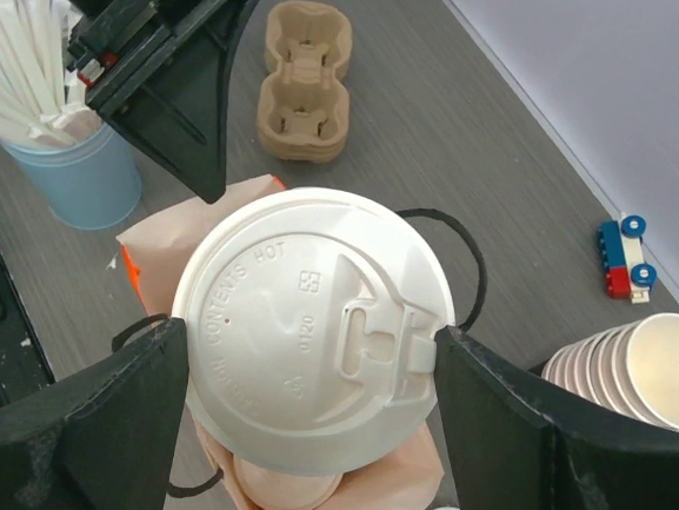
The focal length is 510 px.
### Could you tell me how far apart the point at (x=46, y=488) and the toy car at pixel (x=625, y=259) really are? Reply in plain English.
Straight line: 69.6 centimetres.

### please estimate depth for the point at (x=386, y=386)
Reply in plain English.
About 14.6 centimetres from the camera.

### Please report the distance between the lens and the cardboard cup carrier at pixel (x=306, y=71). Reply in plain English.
Depth: 60.7 centimetres.

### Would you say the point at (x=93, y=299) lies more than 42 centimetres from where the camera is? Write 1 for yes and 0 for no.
1

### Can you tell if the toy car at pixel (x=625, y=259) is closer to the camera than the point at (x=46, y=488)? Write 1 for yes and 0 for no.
0

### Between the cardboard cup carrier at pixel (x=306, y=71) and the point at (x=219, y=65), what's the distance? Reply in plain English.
~38.8 centimetres

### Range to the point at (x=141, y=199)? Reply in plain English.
The camera is 59.4 centimetres from the point at (x=141, y=199).

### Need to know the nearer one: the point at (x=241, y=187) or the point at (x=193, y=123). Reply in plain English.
The point at (x=193, y=123) is in front.

